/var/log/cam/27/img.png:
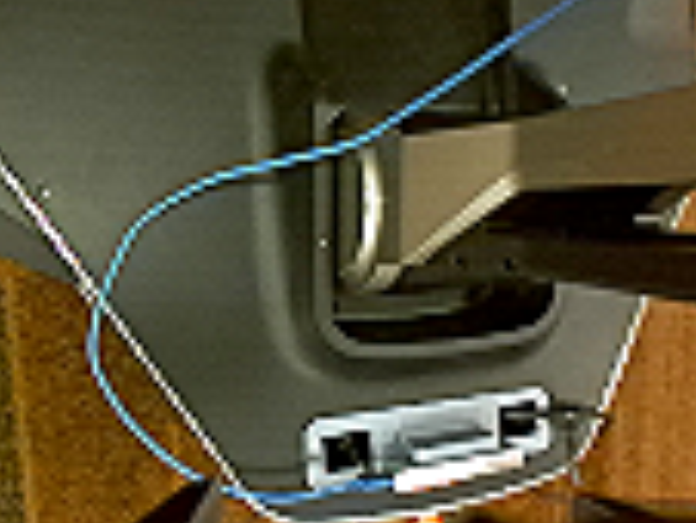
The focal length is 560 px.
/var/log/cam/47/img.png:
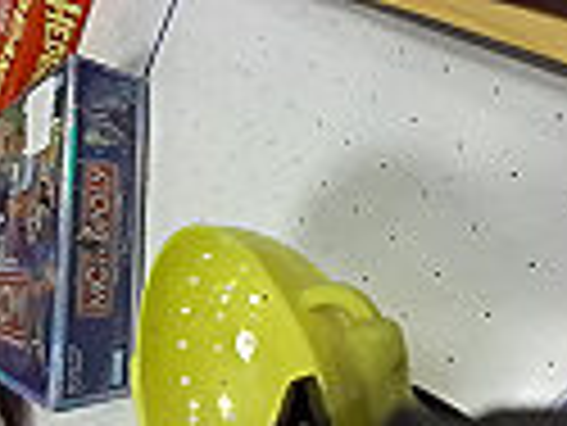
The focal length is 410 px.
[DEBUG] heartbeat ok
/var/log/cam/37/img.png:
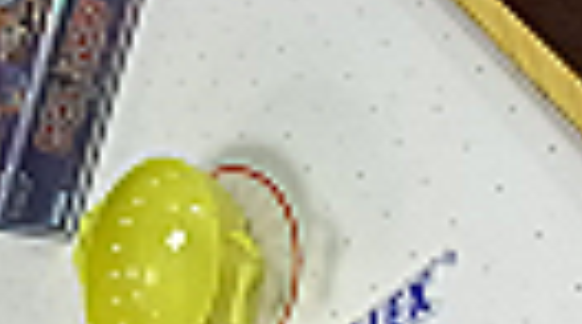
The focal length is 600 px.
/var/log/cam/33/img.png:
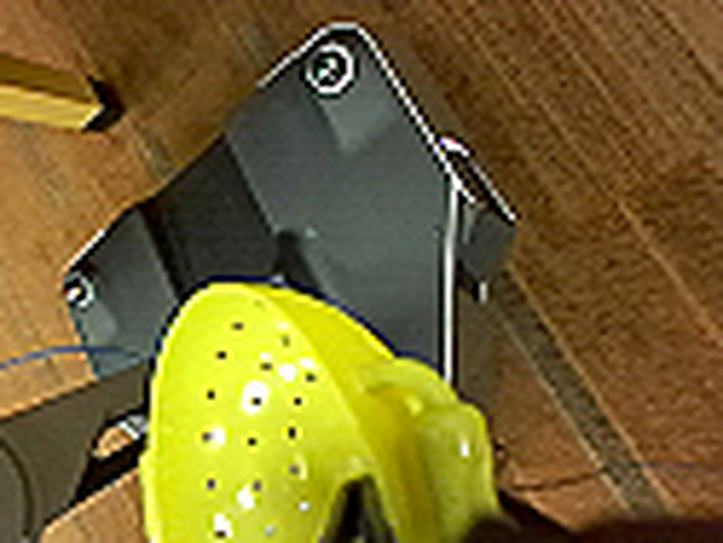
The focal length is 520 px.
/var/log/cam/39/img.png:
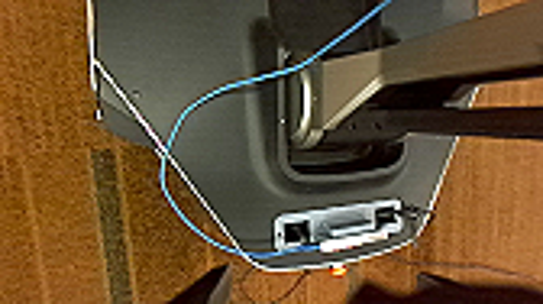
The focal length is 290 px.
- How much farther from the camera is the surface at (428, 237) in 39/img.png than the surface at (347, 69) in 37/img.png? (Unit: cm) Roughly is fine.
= 62
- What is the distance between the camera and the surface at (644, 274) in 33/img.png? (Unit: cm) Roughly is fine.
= 76
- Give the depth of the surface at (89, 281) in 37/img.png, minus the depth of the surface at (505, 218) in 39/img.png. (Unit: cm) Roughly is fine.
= -67
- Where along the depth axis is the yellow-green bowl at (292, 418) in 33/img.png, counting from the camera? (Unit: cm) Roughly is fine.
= 18
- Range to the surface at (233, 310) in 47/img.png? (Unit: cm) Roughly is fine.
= 19
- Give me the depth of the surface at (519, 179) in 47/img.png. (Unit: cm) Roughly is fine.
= 16
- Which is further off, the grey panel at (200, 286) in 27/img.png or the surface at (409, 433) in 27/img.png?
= surface at (409, 433) in 27/img.png
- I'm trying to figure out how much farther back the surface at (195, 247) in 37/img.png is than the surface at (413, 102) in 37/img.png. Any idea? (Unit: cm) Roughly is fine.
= 7
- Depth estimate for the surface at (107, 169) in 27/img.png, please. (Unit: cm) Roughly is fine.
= 35
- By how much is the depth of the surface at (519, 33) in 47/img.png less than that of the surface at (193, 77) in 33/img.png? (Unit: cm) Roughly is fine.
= 85
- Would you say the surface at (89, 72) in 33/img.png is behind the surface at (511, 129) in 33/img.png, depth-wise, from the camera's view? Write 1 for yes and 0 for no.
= 1
